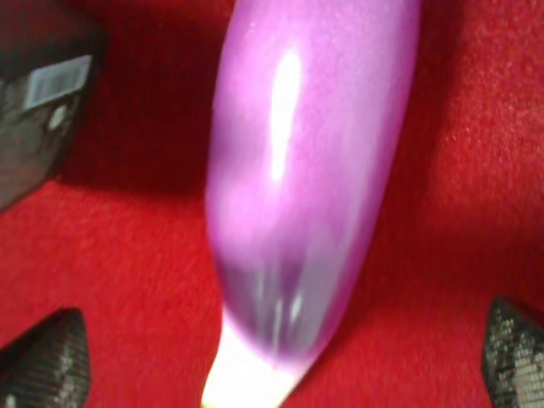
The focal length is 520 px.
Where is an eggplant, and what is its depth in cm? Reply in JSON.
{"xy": [316, 72], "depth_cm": 12.1}
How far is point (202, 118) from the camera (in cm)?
17.4
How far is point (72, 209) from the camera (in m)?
0.195
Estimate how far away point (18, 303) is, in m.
0.217
